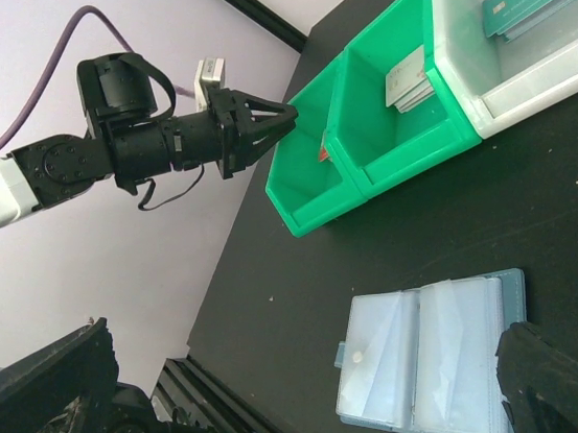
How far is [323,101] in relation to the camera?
1.687ft

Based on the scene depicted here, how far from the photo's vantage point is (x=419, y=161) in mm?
334

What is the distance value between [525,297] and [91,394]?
248 millimetres

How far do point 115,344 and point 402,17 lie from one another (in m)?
0.676

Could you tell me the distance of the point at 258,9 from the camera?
2.870 ft

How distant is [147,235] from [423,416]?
1.996ft

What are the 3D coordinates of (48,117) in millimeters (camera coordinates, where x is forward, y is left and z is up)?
(692, 409, 169)

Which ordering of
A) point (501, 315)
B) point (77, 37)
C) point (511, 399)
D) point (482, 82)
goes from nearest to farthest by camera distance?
point (511, 399)
point (501, 315)
point (482, 82)
point (77, 37)

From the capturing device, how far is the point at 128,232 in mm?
742

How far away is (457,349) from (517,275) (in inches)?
2.39

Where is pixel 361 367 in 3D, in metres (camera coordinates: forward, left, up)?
(0.327, -0.057, -0.120)

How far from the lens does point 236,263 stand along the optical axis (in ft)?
2.216

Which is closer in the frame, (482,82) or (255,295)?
(482,82)

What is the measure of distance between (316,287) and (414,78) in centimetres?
24.2

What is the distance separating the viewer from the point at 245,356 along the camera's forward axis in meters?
0.521

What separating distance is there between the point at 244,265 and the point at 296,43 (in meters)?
0.555

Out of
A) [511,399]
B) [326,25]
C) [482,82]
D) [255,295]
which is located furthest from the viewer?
[326,25]

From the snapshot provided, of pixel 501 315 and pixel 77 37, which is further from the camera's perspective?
pixel 77 37

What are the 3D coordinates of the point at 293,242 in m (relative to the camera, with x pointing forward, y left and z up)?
(0.540, -0.006, -0.034)

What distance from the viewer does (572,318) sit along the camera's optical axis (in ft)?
0.735

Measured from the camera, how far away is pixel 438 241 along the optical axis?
1.080 feet

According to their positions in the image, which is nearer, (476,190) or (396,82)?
(476,190)

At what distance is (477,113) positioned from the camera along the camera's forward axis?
0.289 m
